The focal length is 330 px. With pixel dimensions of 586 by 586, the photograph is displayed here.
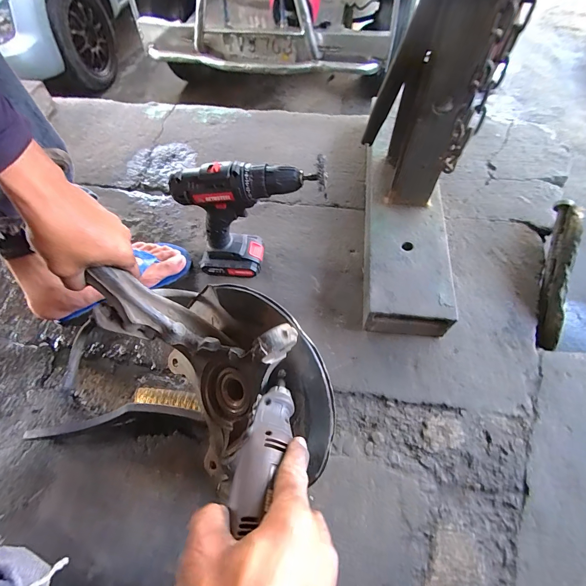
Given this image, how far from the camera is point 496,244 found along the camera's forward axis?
629 mm

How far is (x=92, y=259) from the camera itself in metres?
0.34

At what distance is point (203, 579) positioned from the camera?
16.3 centimetres

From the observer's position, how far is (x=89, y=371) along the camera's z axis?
525 millimetres

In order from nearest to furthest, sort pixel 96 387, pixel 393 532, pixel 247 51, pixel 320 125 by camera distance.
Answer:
pixel 393 532 → pixel 96 387 → pixel 320 125 → pixel 247 51

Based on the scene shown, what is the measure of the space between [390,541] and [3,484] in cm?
50.7

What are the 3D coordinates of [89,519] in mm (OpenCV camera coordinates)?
(-254, 282, 414)

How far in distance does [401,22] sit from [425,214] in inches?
81.56

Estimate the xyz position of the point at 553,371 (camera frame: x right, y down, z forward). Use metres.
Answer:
(0.388, 0.118, 0.495)

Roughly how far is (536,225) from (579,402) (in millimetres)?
345

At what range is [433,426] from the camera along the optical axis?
1.511 ft

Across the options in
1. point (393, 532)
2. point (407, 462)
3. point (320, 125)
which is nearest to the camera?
point (393, 532)

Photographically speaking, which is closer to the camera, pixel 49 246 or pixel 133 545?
pixel 49 246

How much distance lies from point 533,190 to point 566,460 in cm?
53.3

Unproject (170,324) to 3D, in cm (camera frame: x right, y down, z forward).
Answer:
(-14.0, 3.6, 38.0)

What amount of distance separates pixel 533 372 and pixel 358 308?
273 millimetres

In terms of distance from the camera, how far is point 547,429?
45.6 cm

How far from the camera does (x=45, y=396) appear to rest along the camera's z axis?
0.50 meters

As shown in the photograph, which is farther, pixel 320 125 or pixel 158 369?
pixel 320 125

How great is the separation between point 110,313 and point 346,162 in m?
0.61

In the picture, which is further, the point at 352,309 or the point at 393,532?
the point at 352,309

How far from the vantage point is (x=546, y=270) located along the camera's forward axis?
598 millimetres

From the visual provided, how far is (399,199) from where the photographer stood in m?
0.59
